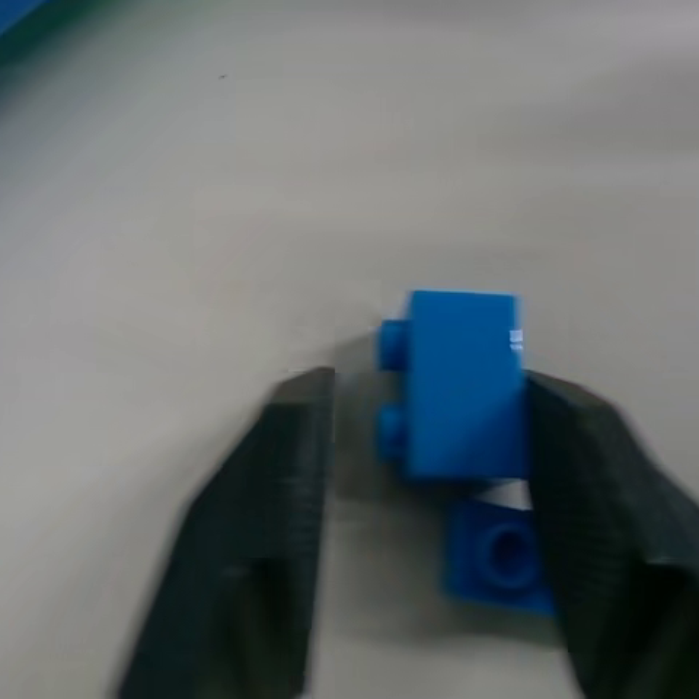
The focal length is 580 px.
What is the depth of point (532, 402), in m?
0.092
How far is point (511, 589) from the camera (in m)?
0.086
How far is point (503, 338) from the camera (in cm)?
9.9
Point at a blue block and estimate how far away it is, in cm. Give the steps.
Pixel: (455, 348)
Edge pixels: (402, 385), (524, 385)
Apparent size = 524 - 402 = 122 px
Physical size ≈ 2.0 cm
Distance = focal length · physical size / apparent size = 580 · 2.0 / 122 = 9.5 cm
